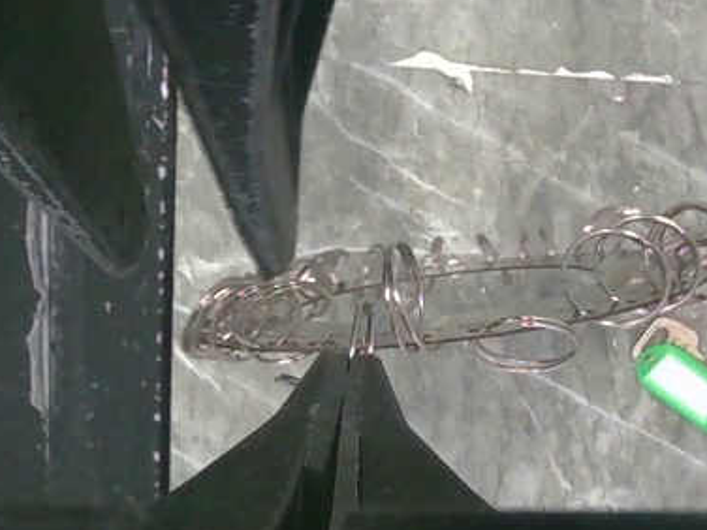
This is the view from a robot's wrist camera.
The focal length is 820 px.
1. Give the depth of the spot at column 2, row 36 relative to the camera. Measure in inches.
That's 4.6 in.
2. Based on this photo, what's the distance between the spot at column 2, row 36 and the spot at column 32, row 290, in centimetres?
I'd say 31.7 cm.
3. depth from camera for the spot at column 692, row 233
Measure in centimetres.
Its depth is about 32.1 cm.
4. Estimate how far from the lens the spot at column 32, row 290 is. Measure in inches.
Close to 16.2 in.
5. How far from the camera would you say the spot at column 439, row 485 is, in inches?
I'd estimate 3.4 in.
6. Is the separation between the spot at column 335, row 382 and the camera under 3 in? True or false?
false
